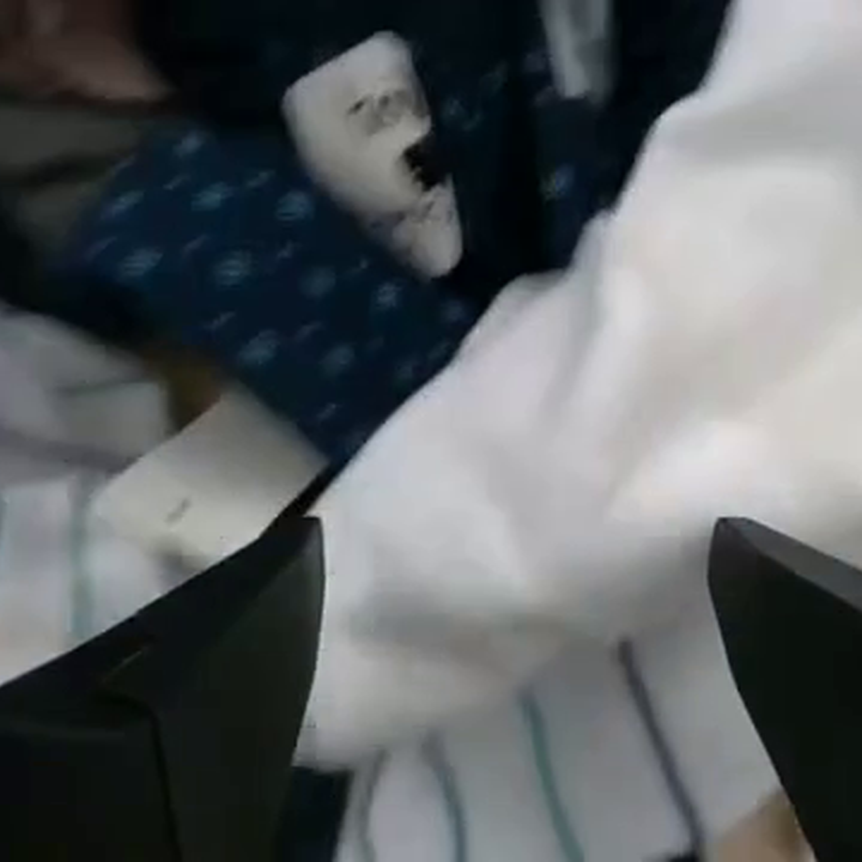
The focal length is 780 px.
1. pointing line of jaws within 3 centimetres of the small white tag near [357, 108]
no
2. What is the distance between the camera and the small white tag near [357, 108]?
roughly 15.3 centimetres
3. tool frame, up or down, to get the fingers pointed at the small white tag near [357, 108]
up
